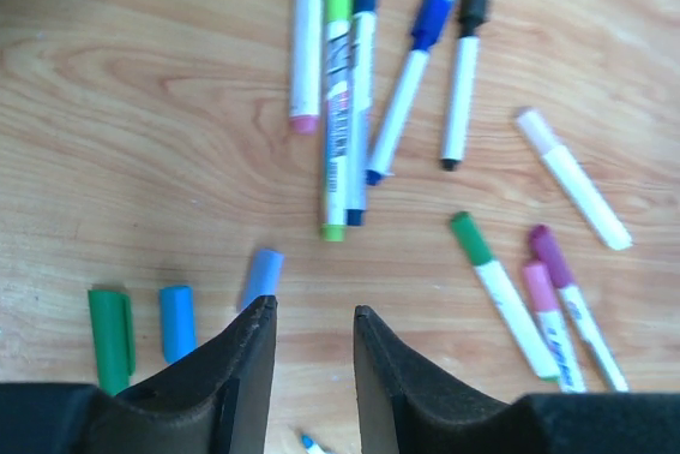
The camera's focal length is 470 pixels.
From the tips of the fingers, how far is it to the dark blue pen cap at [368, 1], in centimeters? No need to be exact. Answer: It's 16cm.
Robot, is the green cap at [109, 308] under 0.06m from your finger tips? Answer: no
